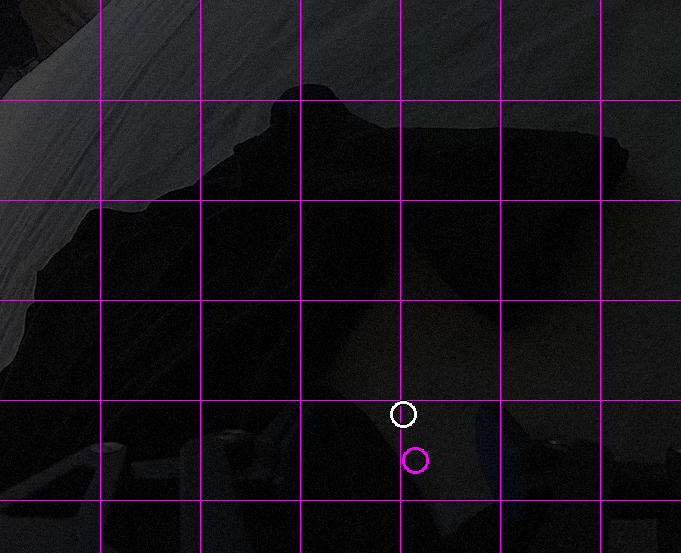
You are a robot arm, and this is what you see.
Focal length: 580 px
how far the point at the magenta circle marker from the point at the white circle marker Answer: That's roughly 0.019 m.
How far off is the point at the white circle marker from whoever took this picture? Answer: Close to 0.189 m.
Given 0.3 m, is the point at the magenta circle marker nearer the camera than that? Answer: yes
